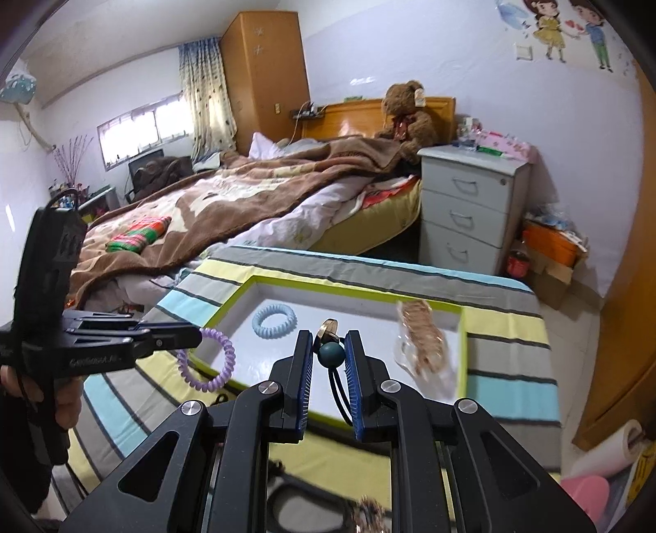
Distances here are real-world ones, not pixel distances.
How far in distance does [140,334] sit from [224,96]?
112.02 inches

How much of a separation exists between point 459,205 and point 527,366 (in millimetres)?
794

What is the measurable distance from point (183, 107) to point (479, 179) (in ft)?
9.285

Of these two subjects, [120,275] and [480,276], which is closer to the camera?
[480,276]

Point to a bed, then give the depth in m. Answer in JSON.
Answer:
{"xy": [230, 204], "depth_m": 0.851}

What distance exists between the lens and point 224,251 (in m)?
0.491

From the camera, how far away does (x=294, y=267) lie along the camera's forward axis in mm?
406

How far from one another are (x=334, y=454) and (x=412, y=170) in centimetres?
110.8

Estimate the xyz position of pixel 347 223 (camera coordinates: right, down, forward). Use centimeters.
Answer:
(7.4, -18.0, 86.2)

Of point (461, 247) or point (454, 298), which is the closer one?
point (454, 298)

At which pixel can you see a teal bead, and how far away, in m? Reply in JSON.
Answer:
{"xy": [331, 354], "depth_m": 0.115}

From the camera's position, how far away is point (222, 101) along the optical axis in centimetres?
202.4

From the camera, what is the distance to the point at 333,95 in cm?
168.7

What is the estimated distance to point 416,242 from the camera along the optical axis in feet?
3.784

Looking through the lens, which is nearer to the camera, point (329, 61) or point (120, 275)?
point (120, 275)

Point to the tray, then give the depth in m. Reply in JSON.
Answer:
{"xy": [461, 361], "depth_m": 0.203}

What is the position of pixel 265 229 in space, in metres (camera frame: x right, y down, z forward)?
(-0.168, -0.127, 0.674)

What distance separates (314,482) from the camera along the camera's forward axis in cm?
15.2

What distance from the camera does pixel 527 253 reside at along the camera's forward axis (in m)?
0.802

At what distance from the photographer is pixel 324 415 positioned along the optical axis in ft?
0.571
